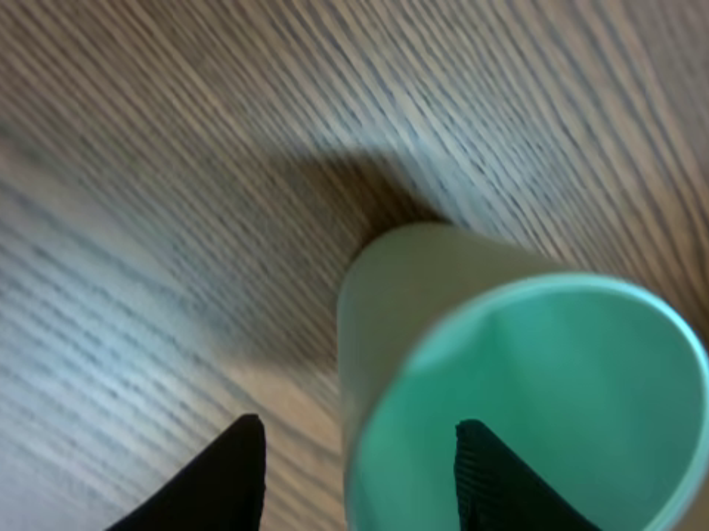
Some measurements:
### is pixel (170, 115) more distant from the lens than pixel (206, 424)
No.

### Could you check which is nearer to the camera, pixel (452, 366) or pixel (414, 21)?
Pixel (452, 366) and pixel (414, 21) differ in depth, and the closer of them is pixel (414, 21).

### How far is pixel (371, 80) from me, looking through this camera? I need it in mm.
The camera is separated from pixel (371, 80) by 143 mm.

### What distance is pixel (544, 49) from the camera at? I need it in mm.
The distance between the lens and pixel (544, 49) is 147 mm.

